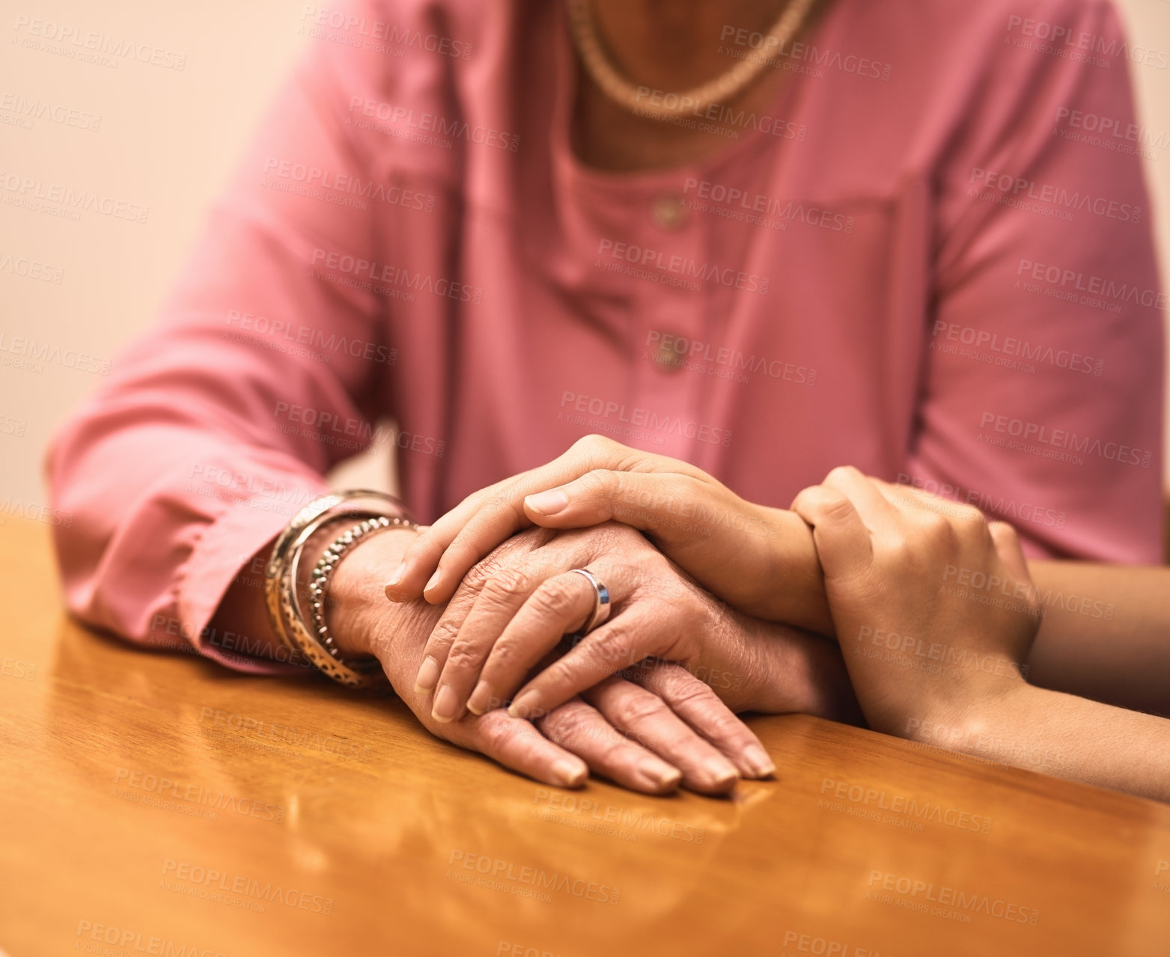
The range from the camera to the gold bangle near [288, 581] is 58.7 cm.
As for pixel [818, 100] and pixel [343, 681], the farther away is pixel [818, 100].
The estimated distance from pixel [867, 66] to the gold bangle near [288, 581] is 40.7 cm.
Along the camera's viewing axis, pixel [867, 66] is 76.9 cm out.
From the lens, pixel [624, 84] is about 81.5 cm away.
